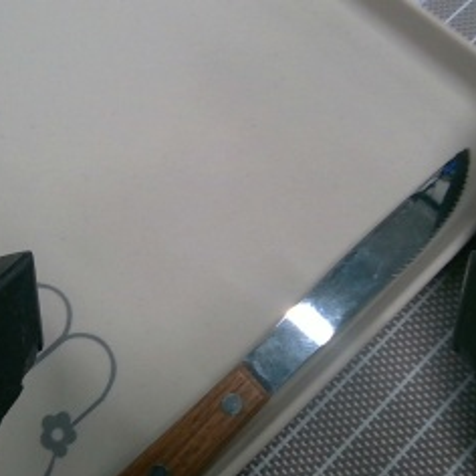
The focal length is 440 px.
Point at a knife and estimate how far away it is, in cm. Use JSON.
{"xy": [180, 454], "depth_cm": 12.3}
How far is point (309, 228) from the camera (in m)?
0.147
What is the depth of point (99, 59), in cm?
16.7
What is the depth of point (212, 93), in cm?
16.2
